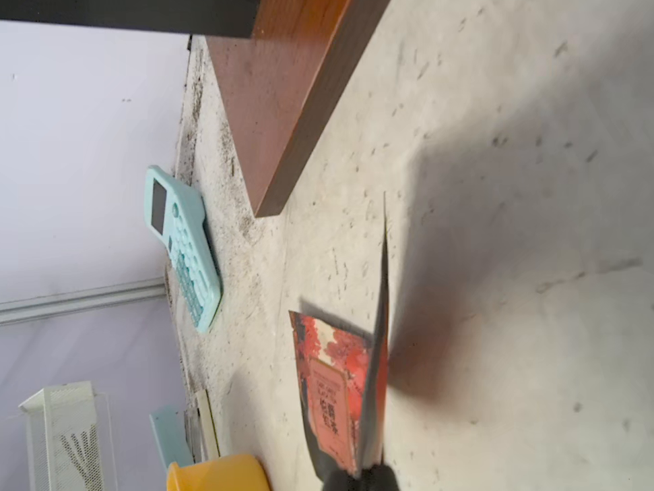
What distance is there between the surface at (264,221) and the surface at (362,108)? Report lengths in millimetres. 138 mm
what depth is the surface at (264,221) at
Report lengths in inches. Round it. 12 in
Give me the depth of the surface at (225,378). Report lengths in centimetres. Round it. 48 cm
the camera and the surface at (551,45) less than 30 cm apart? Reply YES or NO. YES
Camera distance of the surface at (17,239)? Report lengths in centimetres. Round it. 64 cm
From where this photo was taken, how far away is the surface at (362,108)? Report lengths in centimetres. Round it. 18 cm
